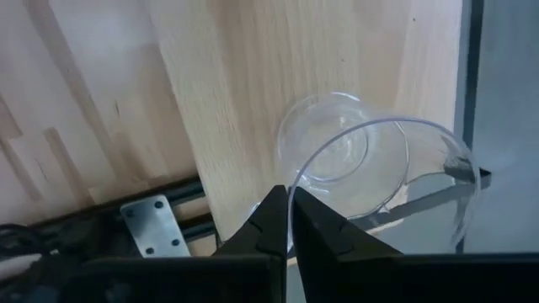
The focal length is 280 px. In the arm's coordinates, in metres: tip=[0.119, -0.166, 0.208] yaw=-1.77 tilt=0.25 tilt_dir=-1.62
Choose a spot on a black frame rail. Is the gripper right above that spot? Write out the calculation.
Black frame rail: pixel (199, 228)
Going straight down, the gripper lands at: (255, 144)
Error right in the picture ≈ -0.044 m
Error up in the picture ≈ -0.141 m
Picture right, in the arm's axes = (cos(yaw), sin(yaw)) = (cos(-1.77), sin(-1.77)) = (-0.198, -0.980)
Picture up, in the arm's axes = (-sin(yaw), cos(yaw)) = (0.980, -0.198)
Move = error right * picture right + error up * picture up = -0.044 * (-0.198, -0.980) + (-0.141) * (0.980, -0.198) = (-0.129, 0.071) m
Target = tip + move = (0.119, -0.166) + (-0.129, 0.071) = (-0.010, -0.095) m
Distance to move = sqrt((-0.129)^2 + 0.071^2) = 0.147 m
Lined up (within 0.02 m)? 0.147 >= 0.02, so no
